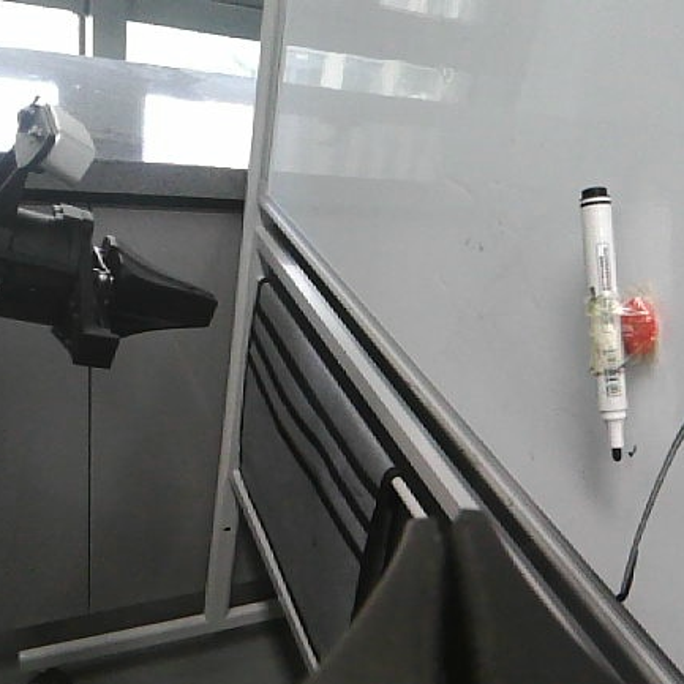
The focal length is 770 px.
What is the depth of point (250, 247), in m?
1.004
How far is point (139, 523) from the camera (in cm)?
120.3
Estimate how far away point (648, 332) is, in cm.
38.5
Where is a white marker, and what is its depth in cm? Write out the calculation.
Position in the image: (597, 220)
Edges: (595, 188), (615, 459)
Size in the image = √((615 − 595)² + (459 − 188)²) = 272 px
Actual size ≈ 13.8 cm
Distance = focal length × actual size ÷ size in the image = 770 × 13.8 ÷ 272 = 39.1 cm
